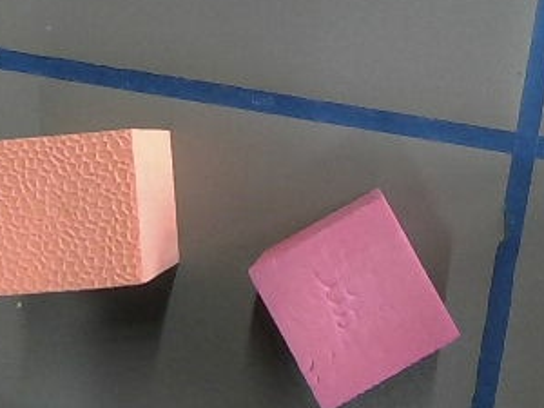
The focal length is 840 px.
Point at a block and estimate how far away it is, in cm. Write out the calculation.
Position in the image: (350, 298)
Opposite edges: (311, 226), (392, 374)
Size in pixels = sqrt((392 - 311)^2 + (374 - 226)^2) = 169 px
Actual size ≈ 6.3 cm
Distance = focal length * actual size / size in pixels = 840 * 6.3 / 169 = 31.3 cm
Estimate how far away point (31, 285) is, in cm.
32.2
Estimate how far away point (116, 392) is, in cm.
38.0
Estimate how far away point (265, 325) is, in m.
0.378
